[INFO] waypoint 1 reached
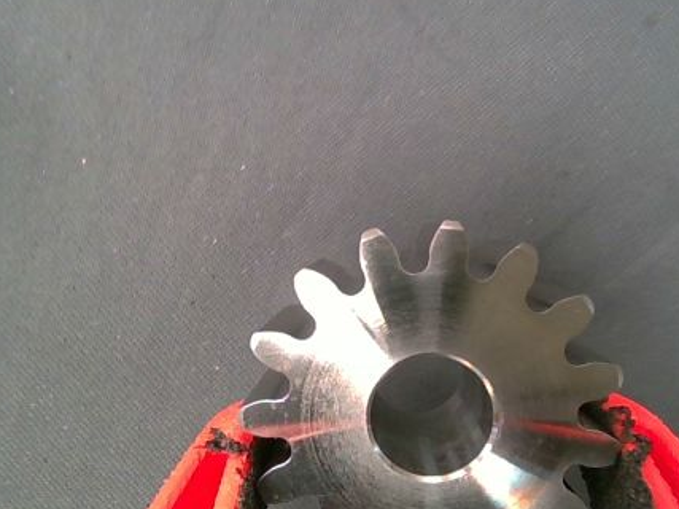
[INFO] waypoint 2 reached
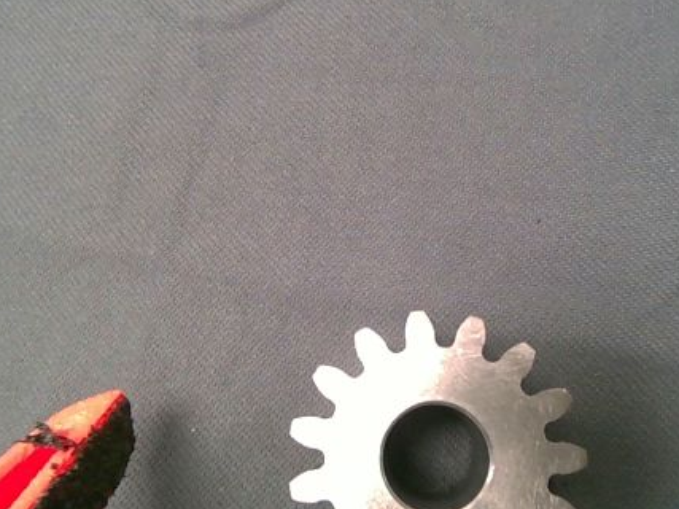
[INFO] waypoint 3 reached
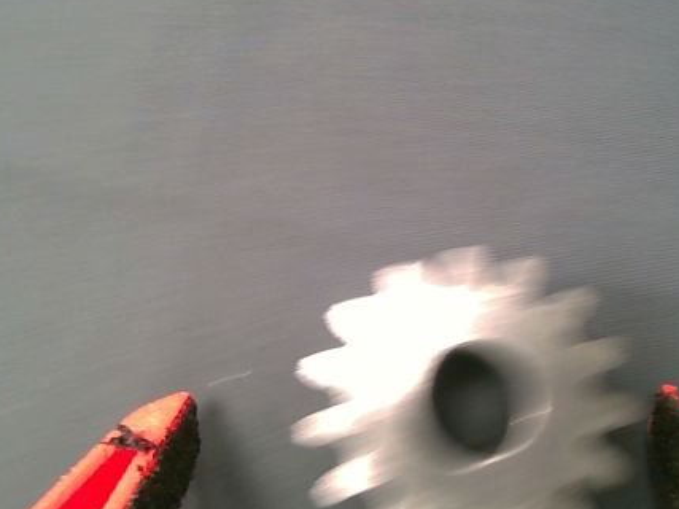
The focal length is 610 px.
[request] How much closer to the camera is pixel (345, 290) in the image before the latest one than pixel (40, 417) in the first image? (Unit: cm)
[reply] 2.1
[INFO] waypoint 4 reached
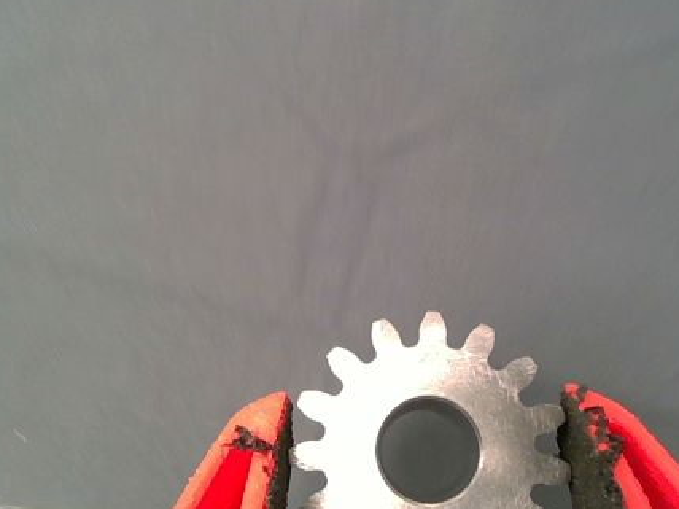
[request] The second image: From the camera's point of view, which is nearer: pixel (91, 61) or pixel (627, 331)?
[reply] pixel (627, 331)
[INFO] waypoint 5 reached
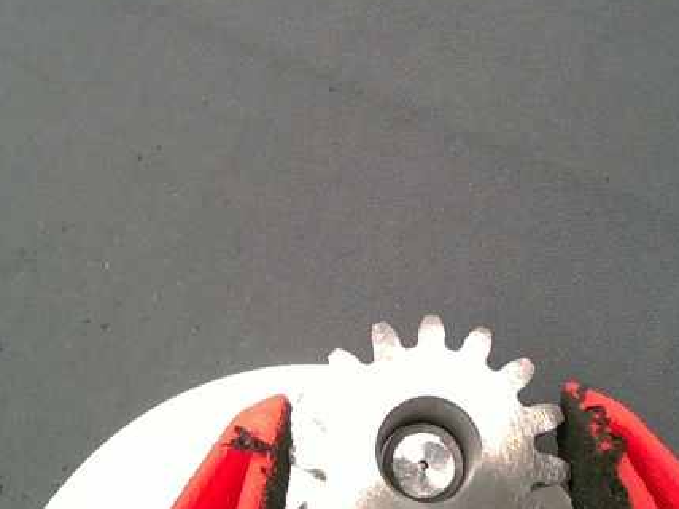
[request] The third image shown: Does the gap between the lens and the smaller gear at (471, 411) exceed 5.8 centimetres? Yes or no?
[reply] Yes.
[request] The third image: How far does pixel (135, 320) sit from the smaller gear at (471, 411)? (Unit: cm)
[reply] 6.0
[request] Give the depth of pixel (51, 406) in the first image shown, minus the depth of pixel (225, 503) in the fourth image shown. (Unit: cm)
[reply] 6.3
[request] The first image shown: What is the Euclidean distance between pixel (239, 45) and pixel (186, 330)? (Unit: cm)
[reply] 6.1
